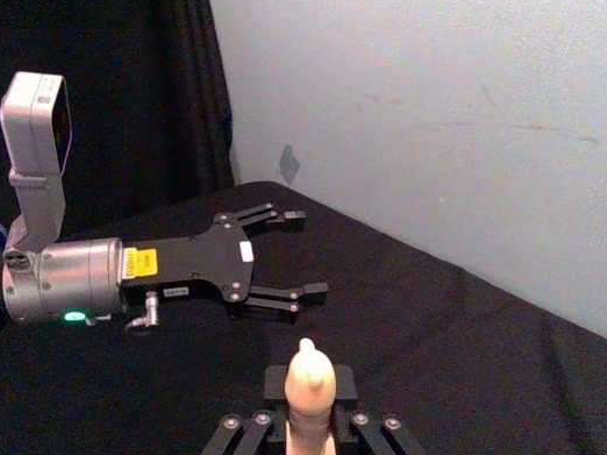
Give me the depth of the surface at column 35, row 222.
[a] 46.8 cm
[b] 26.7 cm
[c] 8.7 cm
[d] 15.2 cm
b
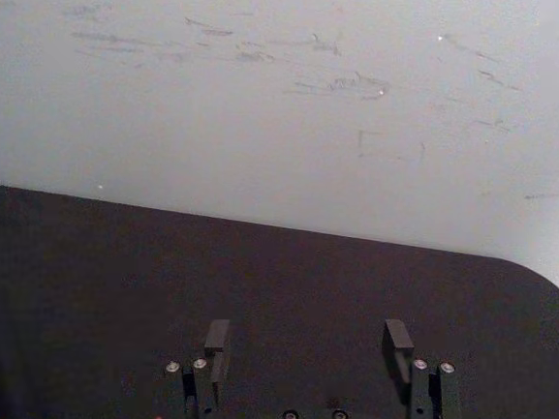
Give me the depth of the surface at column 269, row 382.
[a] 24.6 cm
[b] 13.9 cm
a
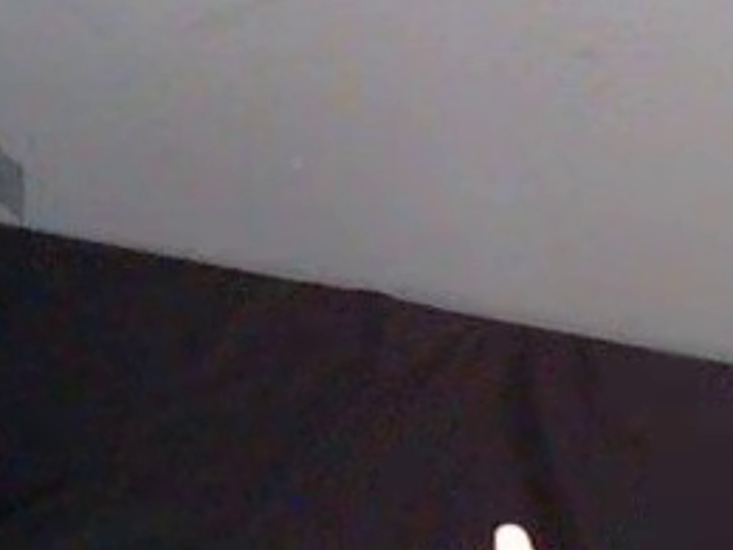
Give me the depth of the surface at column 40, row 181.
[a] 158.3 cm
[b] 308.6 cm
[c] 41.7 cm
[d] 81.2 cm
d
